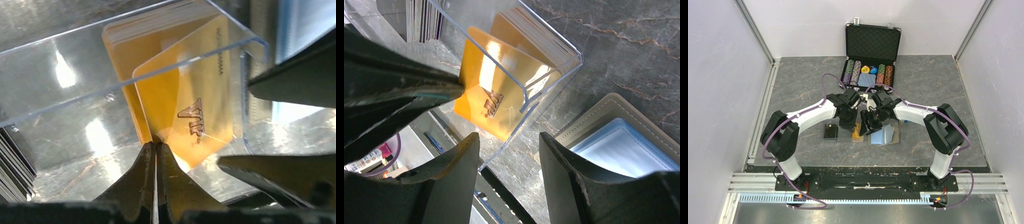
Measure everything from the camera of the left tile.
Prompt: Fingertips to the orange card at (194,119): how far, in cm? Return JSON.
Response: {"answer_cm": 2.4}

